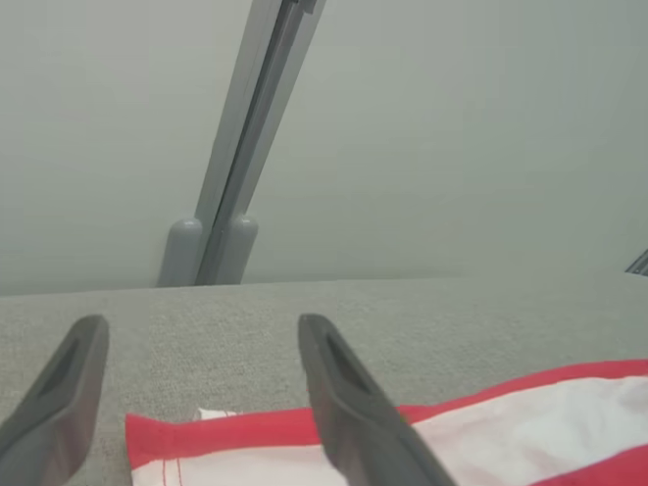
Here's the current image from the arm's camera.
Of point (223, 444) and point (269, 270), which is a longer way from the camera? Answer: point (269, 270)
Is the separation between point (530, 170) and the camera under 30 centimetres? Answer: No.
how far away is point (410, 211) from the camera in this shot
Report lengths in centimeters. Answer: 68.7
From the camera's point of view, is point (249, 5) or point (644, 102) farther away? Answer: point (644, 102)
How far does point (44, 140) sit from point (410, 211), in centimeters? Answer: 46.8
Point (44, 140) is less than 65 centimetres from camera, true? Answer: Yes.
Please compute the straight-line distance between point (530, 170) and point (269, 270). Report lengths in centimeters. Answer: 38.9
How far is point (223, 444) away from point (644, 102), in centimeters? Answer: 78.5
